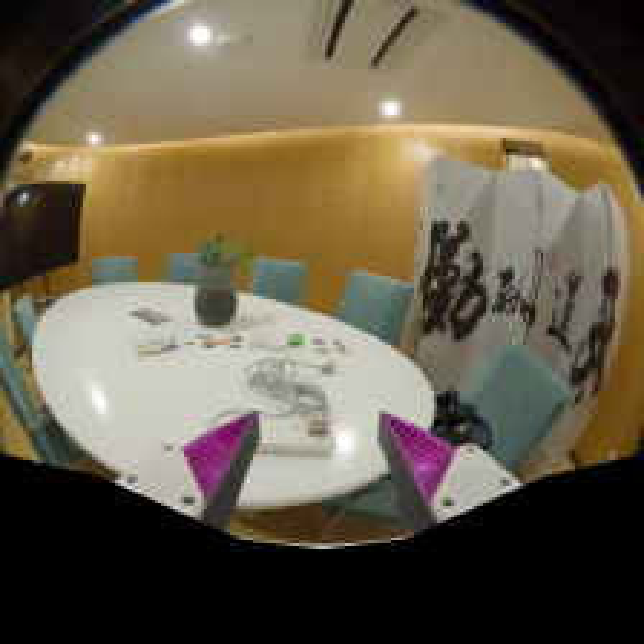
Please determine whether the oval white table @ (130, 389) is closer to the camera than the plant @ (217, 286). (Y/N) Y
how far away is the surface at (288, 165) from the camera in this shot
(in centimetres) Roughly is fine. 278 centimetres
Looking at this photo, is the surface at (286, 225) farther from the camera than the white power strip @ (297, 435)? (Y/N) Y
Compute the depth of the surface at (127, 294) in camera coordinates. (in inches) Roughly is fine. 54 inches
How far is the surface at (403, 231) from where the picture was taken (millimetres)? 2521 millimetres
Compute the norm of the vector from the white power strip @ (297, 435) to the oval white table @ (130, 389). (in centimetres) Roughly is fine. 48 centimetres
